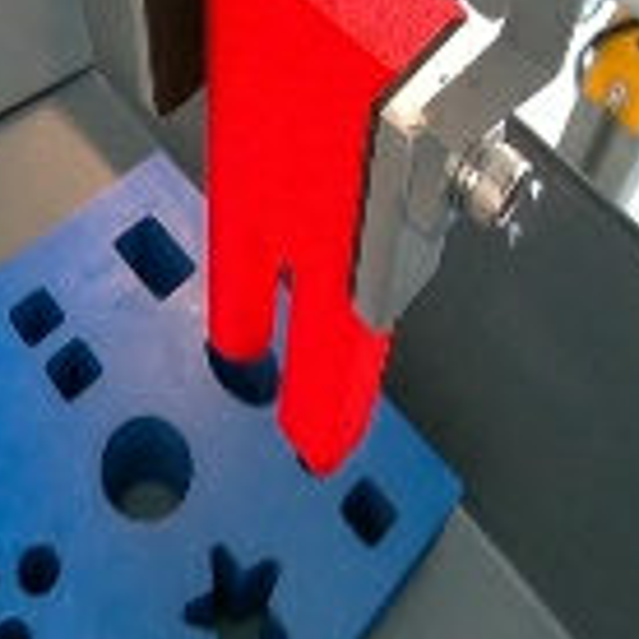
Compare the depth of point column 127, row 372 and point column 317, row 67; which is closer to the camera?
Point column 317, row 67
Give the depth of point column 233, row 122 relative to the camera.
152 millimetres
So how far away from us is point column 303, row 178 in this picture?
143 millimetres
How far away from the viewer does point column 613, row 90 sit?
361 millimetres
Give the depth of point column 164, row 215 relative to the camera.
408 millimetres
